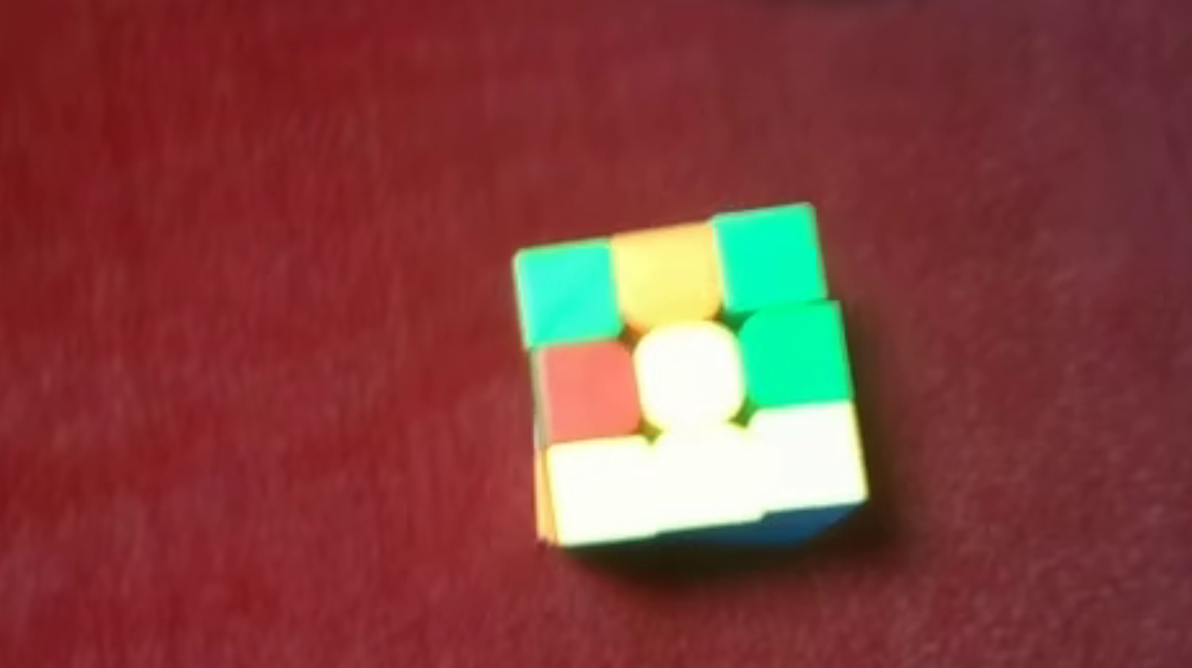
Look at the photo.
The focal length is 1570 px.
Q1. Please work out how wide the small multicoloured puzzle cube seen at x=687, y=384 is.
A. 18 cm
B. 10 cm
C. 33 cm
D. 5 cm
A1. D.

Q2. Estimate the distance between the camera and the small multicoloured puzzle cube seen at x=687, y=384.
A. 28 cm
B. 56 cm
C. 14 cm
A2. A.

